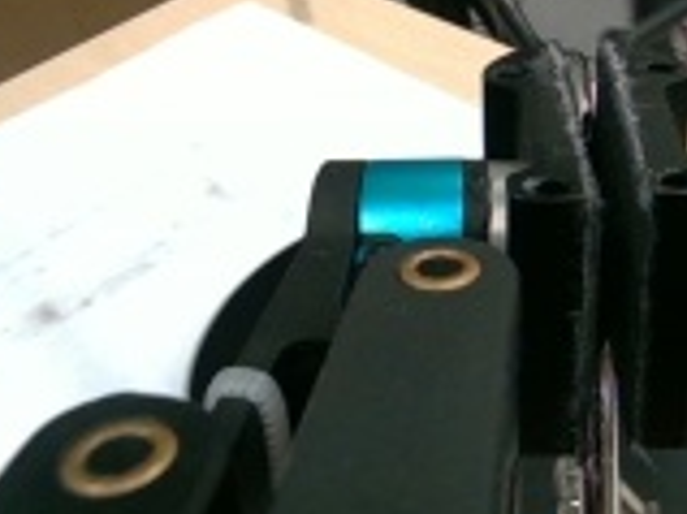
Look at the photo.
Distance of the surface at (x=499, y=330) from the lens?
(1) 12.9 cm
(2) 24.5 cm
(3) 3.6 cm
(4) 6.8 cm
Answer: (4) 6.8 cm
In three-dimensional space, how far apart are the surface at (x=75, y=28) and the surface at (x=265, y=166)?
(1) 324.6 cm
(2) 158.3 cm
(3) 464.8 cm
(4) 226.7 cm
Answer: (2) 158.3 cm
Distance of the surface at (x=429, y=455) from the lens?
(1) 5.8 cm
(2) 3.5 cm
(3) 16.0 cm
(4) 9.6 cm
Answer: (1) 5.8 cm
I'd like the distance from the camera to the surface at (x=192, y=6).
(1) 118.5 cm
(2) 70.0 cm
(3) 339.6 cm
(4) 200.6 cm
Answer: (2) 70.0 cm
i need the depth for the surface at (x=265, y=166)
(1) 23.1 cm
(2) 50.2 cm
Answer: (2) 50.2 cm
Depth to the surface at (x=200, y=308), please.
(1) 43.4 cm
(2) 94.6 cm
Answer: (1) 43.4 cm
